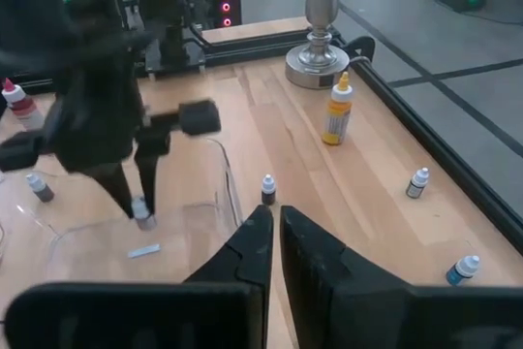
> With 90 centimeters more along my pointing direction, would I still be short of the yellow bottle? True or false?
False.
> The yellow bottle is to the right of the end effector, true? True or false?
True.
